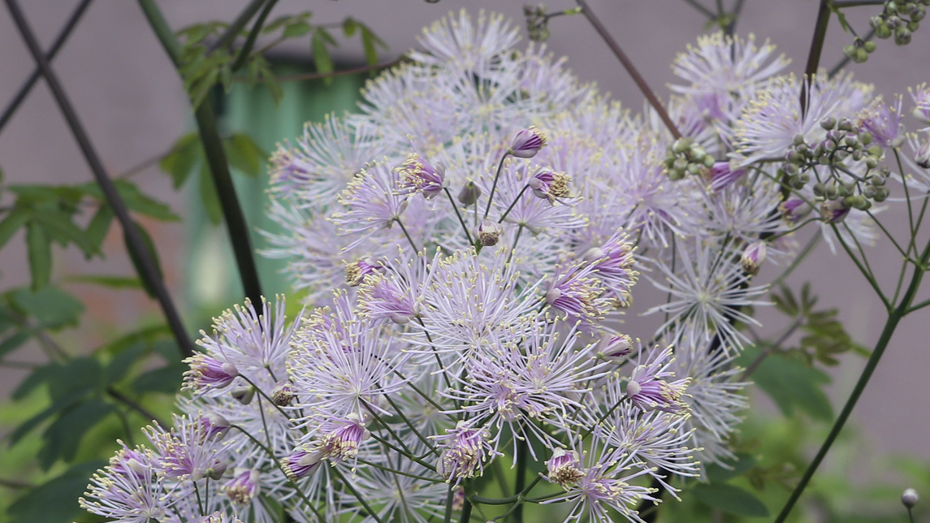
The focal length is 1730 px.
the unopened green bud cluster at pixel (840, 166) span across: 17 millimeters
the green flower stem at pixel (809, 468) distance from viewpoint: 271 millimeters
